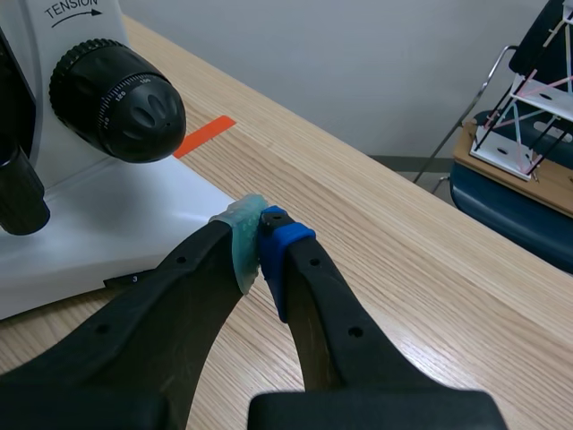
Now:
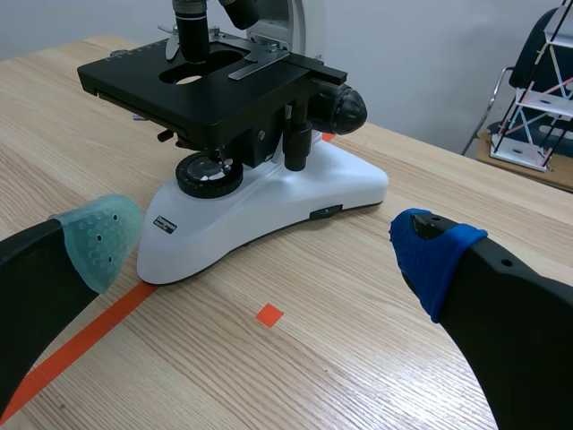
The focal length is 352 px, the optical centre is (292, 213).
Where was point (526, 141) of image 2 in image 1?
[515, 140]
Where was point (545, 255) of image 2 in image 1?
[480, 378]
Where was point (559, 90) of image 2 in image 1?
[565, 84]
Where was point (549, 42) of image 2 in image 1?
[566, 20]
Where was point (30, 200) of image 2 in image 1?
out of view
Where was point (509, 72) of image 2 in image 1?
[512, 52]
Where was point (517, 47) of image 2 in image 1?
[527, 22]
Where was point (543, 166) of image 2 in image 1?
[528, 174]
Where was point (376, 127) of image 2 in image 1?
[297, 119]
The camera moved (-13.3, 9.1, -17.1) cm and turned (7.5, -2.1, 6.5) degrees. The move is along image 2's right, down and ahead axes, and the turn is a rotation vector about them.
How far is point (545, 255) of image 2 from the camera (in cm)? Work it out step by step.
In image 1: (480, 378)
Lens distortion: small
Corrected for the turn = (480, 378) rotated by (-7.5, 2.1, -6.5) degrees = (533, 417)
Shift in y = 417 - 255 = 162 px
Pixels from centre = 417 - 213 = 204 px
Depth = (focal length * move down - pixels from centre * move ahead) / shift = (352 * 9.1 - 204 * (-17.1)) / 162 = (3203.2 - (-3488.4)) / 162 = 6691.6 / 162 = 41.3 cm
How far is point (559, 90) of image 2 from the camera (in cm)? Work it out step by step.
In image 1: (565, 84)
Lens distortion: small
Corrected for the turn = (565, 84) rotated by (-7.5, 2.1, -6.5) degrees = (560, 101)
Shift in y = 101 - 90 = 11 px
Pixels from centre = 101 - 213 = -112 px
Depth = (focal length * move down - pixels from centre * move ahead) / shift = (352 * 9.1 - (-112) * (-17.1)) / 11 = (3203.2 - 1915.2) / 11 = 1288 / 11 = 117.1 cm
